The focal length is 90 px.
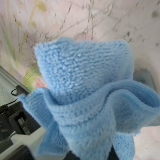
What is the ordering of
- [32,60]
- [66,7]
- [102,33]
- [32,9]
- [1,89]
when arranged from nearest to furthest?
[102,33] → [66,7] → [32,9] → [32,60] → [1,89]

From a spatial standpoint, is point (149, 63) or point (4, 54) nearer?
point (149, 63)

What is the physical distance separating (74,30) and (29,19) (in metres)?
0.138

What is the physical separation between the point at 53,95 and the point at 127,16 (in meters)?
0.132

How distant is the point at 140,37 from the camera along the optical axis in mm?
111

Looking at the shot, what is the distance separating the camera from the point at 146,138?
0.155 m

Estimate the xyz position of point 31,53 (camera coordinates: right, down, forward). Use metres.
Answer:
(-0.137, -0.072, 0.286)

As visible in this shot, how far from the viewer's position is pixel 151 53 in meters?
0.109

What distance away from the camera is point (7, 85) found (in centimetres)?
52.3

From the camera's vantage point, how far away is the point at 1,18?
1.050ft

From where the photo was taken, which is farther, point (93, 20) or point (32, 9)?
point (32, 9)

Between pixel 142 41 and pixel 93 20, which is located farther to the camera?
pixel 93 20

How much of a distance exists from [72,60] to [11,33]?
35.7cm

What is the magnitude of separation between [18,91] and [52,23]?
33.6cm

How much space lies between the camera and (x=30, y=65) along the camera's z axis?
1.028ft

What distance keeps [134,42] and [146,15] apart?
1.23 inches

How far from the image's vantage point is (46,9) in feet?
0.642

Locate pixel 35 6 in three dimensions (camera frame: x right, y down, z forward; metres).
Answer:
(-0.095, -0.150, 0.211)

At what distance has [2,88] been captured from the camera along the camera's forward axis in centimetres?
59.0

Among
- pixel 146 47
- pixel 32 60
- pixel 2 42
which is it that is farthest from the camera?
pixel 2 42

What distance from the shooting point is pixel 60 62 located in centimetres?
5.2

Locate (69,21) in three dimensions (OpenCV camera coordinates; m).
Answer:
(-0.018, -0.102, 0.171)

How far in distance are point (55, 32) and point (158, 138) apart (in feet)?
0.915
